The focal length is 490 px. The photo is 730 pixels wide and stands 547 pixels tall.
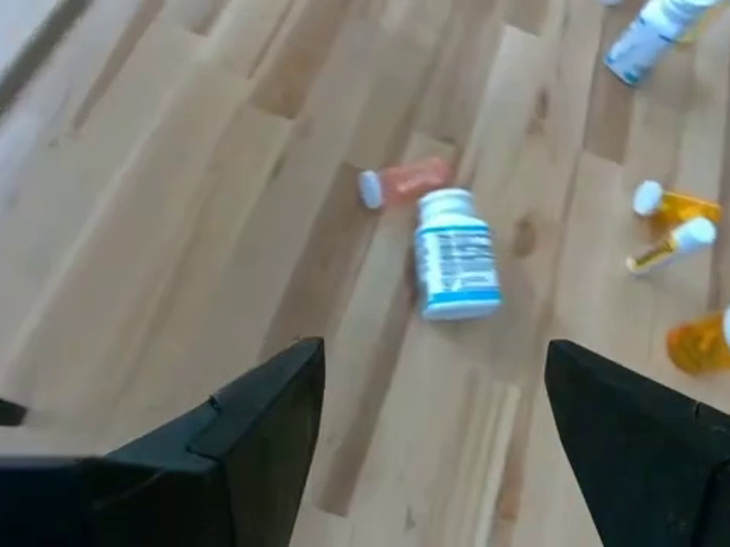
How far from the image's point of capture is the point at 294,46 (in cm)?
40.3

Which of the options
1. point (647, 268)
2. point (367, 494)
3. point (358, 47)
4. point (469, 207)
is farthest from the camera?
point (358, 47)

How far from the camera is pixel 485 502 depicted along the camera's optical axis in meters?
0.306

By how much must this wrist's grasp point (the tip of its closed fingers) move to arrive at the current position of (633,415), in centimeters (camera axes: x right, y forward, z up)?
(2.3, -3.7, -0.2)

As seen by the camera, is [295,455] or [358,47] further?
[358,47]

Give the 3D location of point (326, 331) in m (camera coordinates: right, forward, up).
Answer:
(-0.025, 0.331, -0.039)

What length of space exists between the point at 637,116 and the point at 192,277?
39.1 centimetres

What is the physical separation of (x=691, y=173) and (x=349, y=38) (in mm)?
314

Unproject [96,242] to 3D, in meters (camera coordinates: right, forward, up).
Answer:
(-0.176, 0.336, 0.020)

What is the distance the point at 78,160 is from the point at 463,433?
1.055ft

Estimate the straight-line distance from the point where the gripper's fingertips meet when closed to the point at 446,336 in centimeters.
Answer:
23.4

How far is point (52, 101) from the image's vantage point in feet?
1.200

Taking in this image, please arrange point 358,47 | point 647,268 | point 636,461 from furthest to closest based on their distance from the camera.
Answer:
point 358,47 → point 647,268 → point 636,461

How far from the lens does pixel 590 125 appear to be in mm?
409

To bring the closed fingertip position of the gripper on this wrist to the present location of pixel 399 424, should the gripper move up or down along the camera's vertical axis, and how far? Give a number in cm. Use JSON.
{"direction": "down", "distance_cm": 7.8}

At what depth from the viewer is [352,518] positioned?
0.970 feet

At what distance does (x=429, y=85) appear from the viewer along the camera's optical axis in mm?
405

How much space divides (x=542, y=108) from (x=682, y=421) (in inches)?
15.52

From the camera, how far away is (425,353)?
1.092 ft

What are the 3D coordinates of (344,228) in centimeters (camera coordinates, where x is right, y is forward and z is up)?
(-1.4, 35.6, 3.2)

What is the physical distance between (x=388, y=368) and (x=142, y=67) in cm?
29.0

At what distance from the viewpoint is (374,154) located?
378 mm

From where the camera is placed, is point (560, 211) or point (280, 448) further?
point (560, 211)

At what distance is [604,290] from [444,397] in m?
0.150

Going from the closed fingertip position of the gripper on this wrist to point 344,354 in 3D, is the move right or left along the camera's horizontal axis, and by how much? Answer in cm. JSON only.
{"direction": "left", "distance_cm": 3.1}

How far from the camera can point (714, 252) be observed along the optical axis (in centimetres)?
38.1

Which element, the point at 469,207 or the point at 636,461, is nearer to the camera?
the point at 636,461
